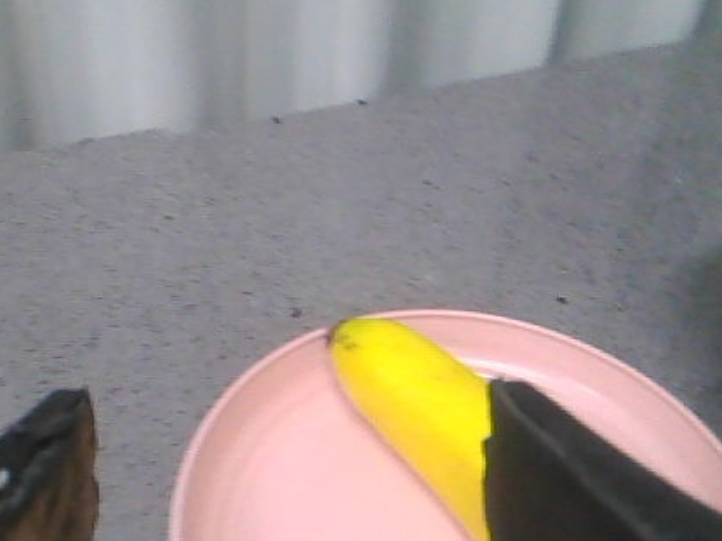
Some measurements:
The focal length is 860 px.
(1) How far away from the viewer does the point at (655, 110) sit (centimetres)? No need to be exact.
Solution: 62
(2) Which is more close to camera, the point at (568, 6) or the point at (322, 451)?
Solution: point at (322, 451)
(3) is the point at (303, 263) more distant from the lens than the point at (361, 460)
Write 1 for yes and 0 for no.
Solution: 1
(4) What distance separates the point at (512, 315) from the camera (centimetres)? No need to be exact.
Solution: 43
